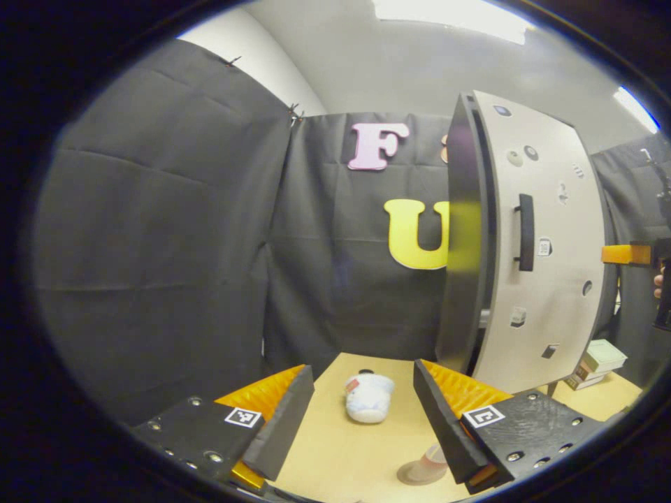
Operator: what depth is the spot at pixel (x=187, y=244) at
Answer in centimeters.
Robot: 61.5 centimeters.
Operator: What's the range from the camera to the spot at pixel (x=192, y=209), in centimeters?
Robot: Roughly 62.6 centimeters from the viewpoint.
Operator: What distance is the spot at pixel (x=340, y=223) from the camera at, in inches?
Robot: The spot at pixel (x=340, y=223) sits about 38.3 inches away.
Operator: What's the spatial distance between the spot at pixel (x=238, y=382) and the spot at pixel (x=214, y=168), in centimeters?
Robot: Roughly 95.8 centimeters.
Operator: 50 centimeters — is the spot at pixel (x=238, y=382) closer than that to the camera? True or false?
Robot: False.
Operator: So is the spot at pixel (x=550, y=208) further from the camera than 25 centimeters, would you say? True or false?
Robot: True.
